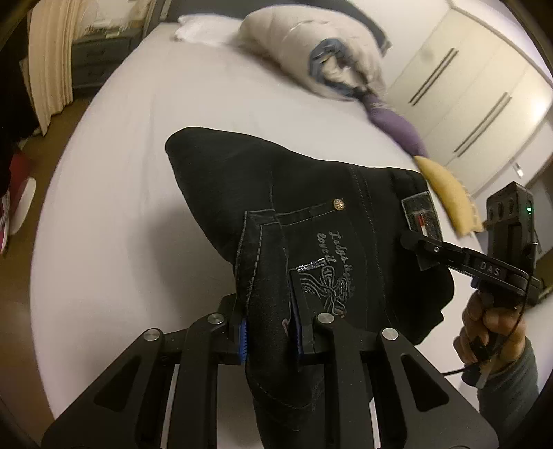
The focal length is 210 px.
### I'm trying to figure out if the bed @ (145, 144) or pixel (348, 166) is closer to the camera. Which?
pixel (348, 166)

### I'm trying to figure out if pixel (448, 158) or pixel (328, 212) is closer to the camera. Which?
pixel (328, 212)

### I'm trying to figure out if pixel (132, 231) or pixel (138, 160) is closer to the camera. Which?
pixel (132, 231)

### What's the distance from my viewpoint to pixel (353, 202)?
approximately 0.167 metres

### If I'm looking through this camera, how far away is pixel (446, 285)?
approximately 0.164 metres

